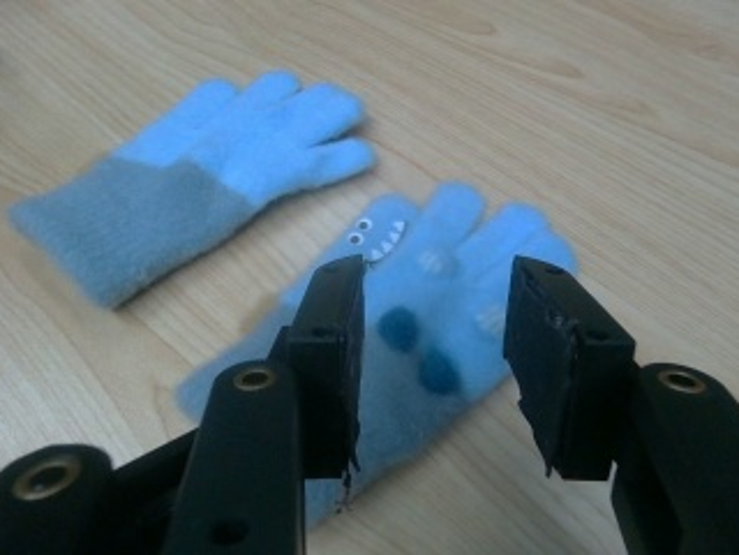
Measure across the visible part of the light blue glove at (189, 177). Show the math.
Actual size ≈ 12.5 cm
Edge pixels: (49, 254), (345, 93)
Size in the image = √((345 − 49)² + (254 − 93)²) = 337 px
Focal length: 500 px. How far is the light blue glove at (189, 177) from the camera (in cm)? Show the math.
Depth = focal length × actual size ÷ size in the image = 500 × 12.5 ÷ 337 = 18.5 cm
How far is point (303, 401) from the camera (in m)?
0.077
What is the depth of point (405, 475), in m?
0.148
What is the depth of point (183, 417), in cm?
15.6
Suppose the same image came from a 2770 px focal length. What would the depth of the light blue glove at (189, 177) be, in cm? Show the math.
Depth = focal length × actual size ÷ size in the image = 2770 × 12.5 ÷ 337 = 102.7 cm
